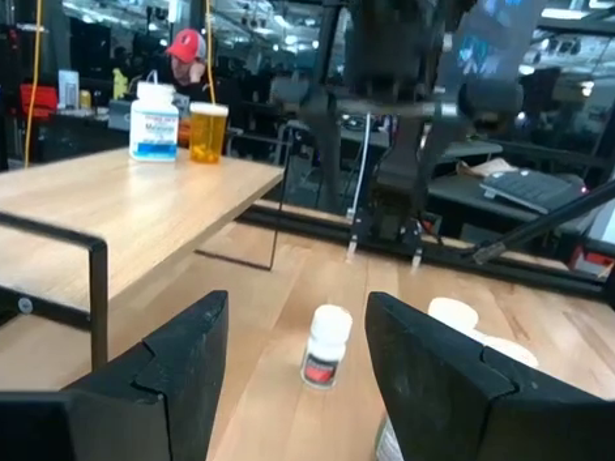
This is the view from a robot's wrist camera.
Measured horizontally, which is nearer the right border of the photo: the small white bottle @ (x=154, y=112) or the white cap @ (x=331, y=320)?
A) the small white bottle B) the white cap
B
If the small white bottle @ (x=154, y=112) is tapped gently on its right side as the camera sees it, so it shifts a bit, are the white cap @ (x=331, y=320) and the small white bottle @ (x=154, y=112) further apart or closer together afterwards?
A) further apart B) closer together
A
